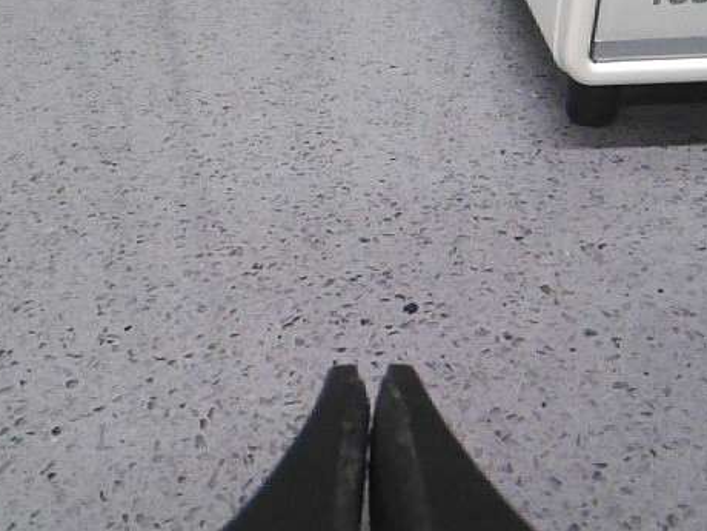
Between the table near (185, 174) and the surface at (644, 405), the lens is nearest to the surface at (644, 405).
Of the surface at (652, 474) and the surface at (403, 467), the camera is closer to the surface at (403, 467).
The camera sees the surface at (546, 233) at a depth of 22cm.
